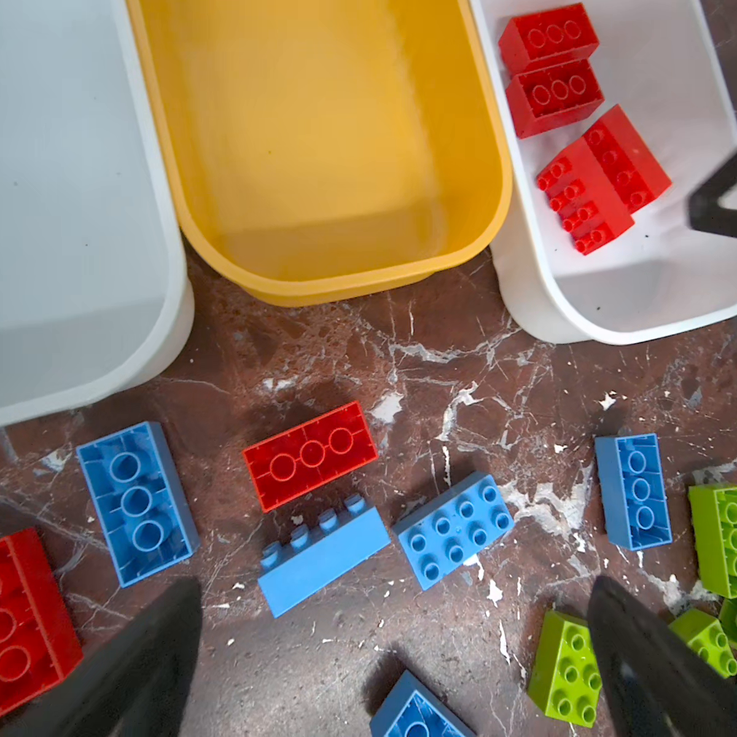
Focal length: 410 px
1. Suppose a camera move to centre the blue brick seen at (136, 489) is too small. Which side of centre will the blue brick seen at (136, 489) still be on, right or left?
Left
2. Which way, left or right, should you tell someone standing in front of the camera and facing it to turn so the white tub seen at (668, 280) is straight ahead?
Left
